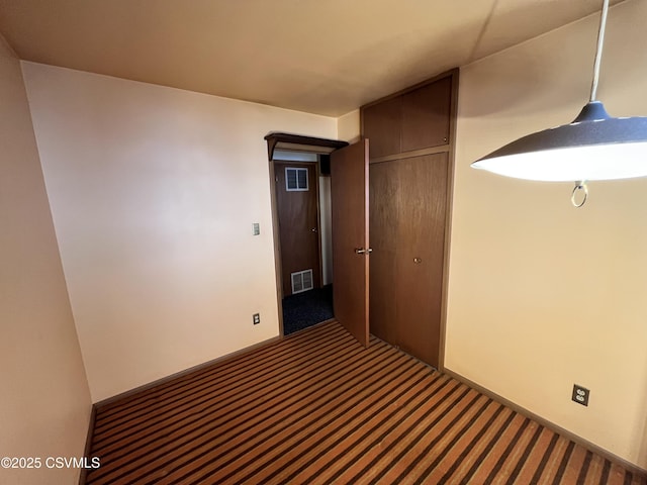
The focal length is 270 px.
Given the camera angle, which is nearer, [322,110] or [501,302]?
[501,302]

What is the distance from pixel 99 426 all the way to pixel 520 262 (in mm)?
2929

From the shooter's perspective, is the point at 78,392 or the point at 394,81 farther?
the point at 394,81

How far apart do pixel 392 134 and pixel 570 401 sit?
215cm

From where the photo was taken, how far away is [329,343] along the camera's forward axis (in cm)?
271

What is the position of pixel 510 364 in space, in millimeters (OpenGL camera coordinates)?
(1245, -813, -1812)

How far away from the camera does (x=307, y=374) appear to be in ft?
7.40

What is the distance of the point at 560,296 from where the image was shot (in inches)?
61.0

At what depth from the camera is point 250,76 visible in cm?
184

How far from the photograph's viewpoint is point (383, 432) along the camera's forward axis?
66.2 inches

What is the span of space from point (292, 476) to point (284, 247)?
2.73 metres

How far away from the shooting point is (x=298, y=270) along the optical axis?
405 cm

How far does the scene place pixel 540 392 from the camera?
169 centimetres

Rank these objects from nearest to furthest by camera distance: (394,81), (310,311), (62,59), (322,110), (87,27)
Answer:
(87,27), (62,59), (394,81), (322,110), (310,311)

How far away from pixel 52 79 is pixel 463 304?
3.04 meters

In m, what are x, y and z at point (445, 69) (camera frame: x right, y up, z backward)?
(0.83, 1.18, -1.84)

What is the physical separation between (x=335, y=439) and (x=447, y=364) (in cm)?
108

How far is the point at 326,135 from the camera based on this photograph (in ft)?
9.35

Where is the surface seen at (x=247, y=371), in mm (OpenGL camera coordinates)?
(-654, -1105, -2326)

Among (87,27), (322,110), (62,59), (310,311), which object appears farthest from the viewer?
(310,311)

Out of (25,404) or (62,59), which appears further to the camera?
(62,59)

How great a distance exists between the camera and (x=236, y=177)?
234cm

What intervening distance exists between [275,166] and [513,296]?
2949mm
